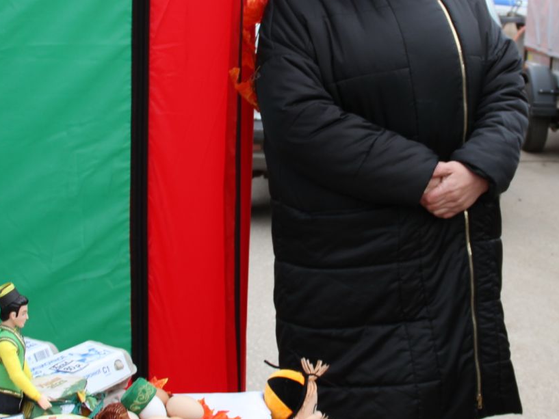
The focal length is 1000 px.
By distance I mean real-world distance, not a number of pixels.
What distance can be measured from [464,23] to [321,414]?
976mm

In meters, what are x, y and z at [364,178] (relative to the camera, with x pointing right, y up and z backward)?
(0.19, 0.07, -2.20)

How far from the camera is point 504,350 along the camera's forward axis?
7.86 feet

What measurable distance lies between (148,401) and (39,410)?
19 centimetres

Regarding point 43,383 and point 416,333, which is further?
point 416,333

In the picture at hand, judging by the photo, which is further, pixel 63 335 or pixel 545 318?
pixel 545 318

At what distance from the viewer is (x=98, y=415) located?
1.77m

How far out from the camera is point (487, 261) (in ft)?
7.74

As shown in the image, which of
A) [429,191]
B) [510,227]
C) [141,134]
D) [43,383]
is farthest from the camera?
[510,227]

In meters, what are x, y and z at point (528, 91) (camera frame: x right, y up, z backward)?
(2.55, 1.21, -10.02)

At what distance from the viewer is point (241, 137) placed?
8.91 ft

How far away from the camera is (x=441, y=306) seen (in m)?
2.32

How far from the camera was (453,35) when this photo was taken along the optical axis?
2.30m

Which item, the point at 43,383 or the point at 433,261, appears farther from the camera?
the point at 433,261

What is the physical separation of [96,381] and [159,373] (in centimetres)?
86

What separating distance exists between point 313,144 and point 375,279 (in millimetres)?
347

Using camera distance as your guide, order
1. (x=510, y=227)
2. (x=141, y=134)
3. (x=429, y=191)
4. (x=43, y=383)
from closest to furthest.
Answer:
(x=43, y=383) < (x=429, y=191) < (x=141, y=134) < (x=510, y=227)

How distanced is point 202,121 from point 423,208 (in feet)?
2.23

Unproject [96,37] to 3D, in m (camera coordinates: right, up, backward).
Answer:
(-0.48, 0.45, -2.66)

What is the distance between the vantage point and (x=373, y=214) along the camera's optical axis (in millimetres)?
2279

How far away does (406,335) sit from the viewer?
2.31m

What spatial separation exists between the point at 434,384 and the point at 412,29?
2.72ft

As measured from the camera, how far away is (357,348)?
7.60 ft
